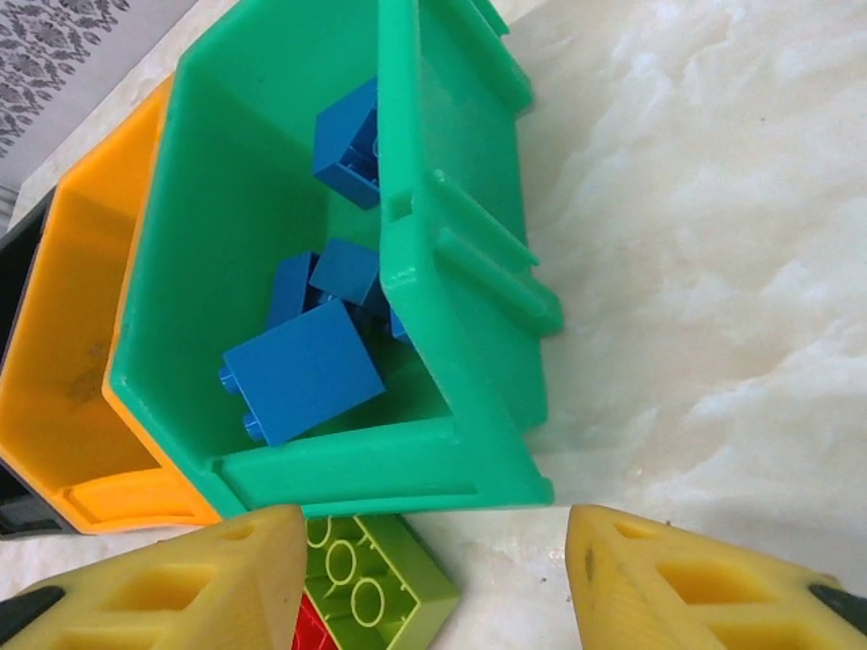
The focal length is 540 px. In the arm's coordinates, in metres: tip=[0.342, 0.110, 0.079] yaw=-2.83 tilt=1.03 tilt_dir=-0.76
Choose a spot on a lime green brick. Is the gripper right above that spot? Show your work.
Lime green brick: pixel (366, 582)
Going straight down, the gripper lands at: (593, 538)
Offset right in the picture: about -0.064 m
Offset up in the picture: about -0.012 m
Picture right, in the arm's axes = (cos(yaw), sin(yaw)) = (cos(-2.83), sin(-2.83)) = (-0.952, -0.307)
Picture up, in the arm's axes = (-sin(yaw), cos(yaw)) = (0.307, -0.952)
Move = offset right * picture right + offset up * picture up = -0.064 * (-0.952, -0.307) + (-0.012) * (0.307, -0.952) = (0.057, 0.031) m
New position = tip + move = (0.342, 0.110) + (0.057, 0.031) = (0.399, 0.141) m
Length of the move = sqrt(0.057^2 + 0.031^2) = 0.065 m
Lined up (within 0.02 m)? 0.065 >= 0.02, so no
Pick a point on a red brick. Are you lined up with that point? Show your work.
Red brick: pixel (314, 630)
Going straight down, the gripper lands at: (593, 538)
Offset right in the picture: about -0.085 m
Offset up in the picture: about -0.026 m
Picture right, in the arm's axes = (cos(yaw), sin(yaw)) = (cos(-2.83), sin(-2.83)) = (-0.952, -0.307)
Picture up, in the arm's axes = (-sin(yaw), cos(yaw)) = (0.307, -0.952)
Move = offset right * picture right + offset up * picture up = -0.085 * (-0.952, -0.307) + (-0.026) * (0.307, -0.952) = (0.073, 0.051) m
New position = tip + move = (0.342, 0.110) + (0.073, 0.051) = (0.415, 0.161) m
Length of the move = sqrt(0.073^2 + 0.051^2) = 0.089 m
Lined up (within 0.02 m)? 0.089 >= 0.02, so no
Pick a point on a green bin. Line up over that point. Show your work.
Green bin: pixel (447, 230)
Going straight down, the gripper lands at: (593, 538)
Offset right in the picture: about 0.007 m, after correcting for the viewing angle (in raw pixels, the point is left of the landing spot)
Offset up in the picture: about 0.057 m
Picture right, in the arm's axes = (cos(yaw), sin(yaw)) = (cos(-2.83), sin(-2.83)) = (-0.952, -0.307)
Picture up, in the arm's axes = (-sin(yaw), cos(yaw)) = (0.307, -0.952)
Move = offset right * picture right + offset up * picture up = 0.007 * (-0.952, -0.307) + 0.057 * (0.307, -0.952) = (0.011, -0.056) m
New position = tip + move = (0.342, 0.110) + (0.011, -0.056) = (0.353, 0.054) m
Length of the move = sqrt(0.011^2 + (-0.056)^2) = 0.057 m
Already lined up (within 0.02 m)? 0.057 >= 0.02, so no
